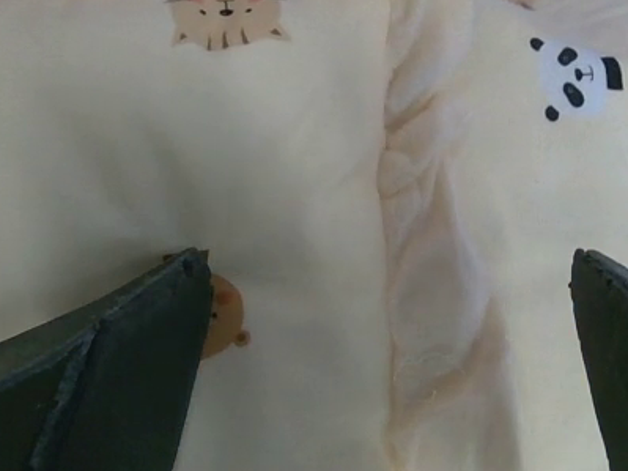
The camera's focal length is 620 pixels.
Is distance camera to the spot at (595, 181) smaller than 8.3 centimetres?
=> no
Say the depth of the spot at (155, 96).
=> 14.8 centimetres
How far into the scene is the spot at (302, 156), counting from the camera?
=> 15.3 centimetres
